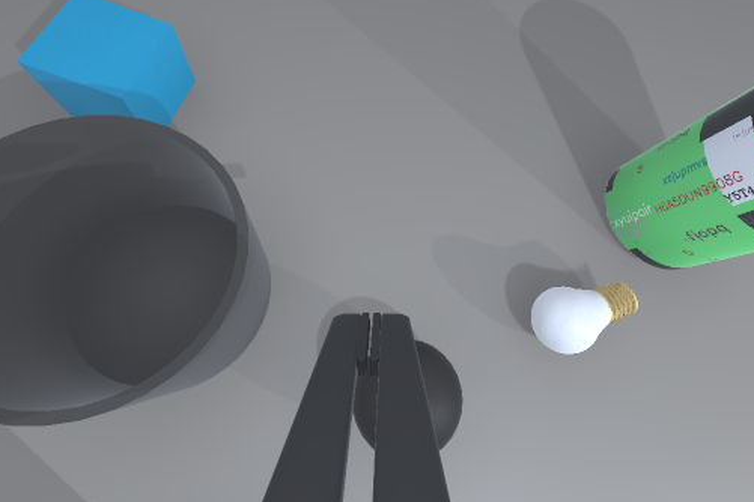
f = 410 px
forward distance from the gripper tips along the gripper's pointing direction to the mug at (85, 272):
6.7 centimetres
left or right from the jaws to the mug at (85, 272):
Left
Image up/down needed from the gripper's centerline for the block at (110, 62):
Up
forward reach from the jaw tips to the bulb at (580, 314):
6.6 centimetres
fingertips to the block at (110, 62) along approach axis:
9.4 centimetres
